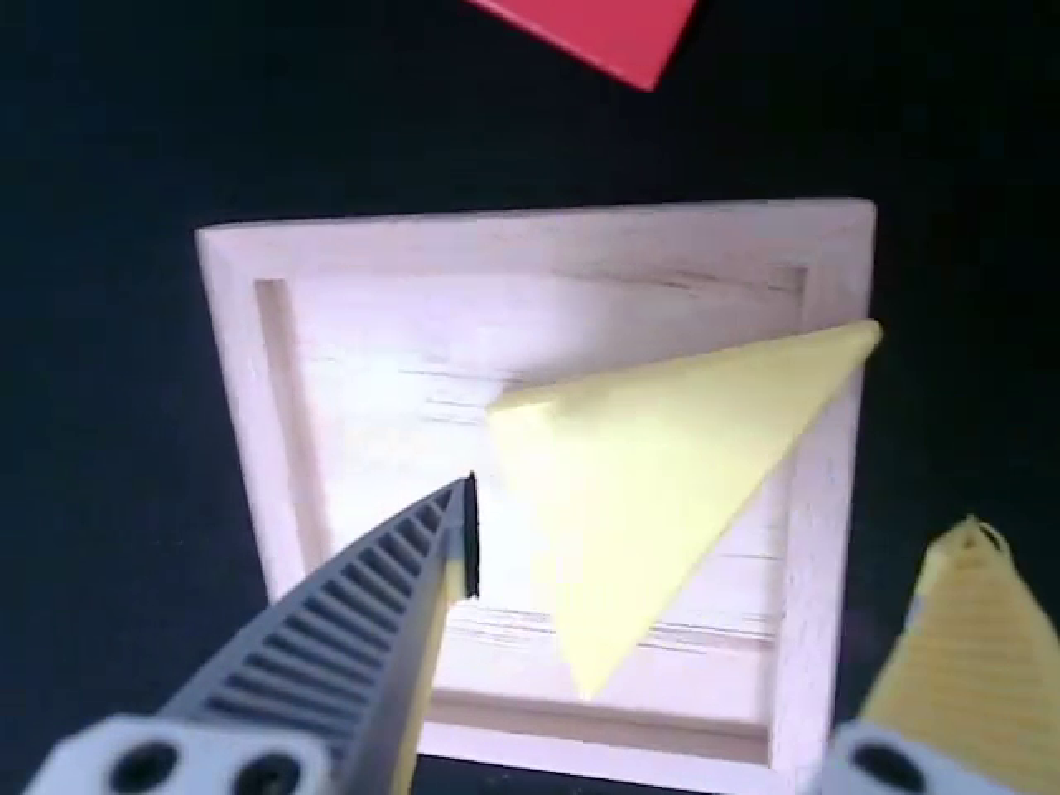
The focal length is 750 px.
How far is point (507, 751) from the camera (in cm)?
17.5
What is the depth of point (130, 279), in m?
0.162
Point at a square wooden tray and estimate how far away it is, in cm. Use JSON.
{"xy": [231, 380], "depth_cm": 16.3}
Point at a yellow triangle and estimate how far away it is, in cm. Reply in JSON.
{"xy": [661, 481], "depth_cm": 13.8}
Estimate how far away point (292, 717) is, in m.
0.080
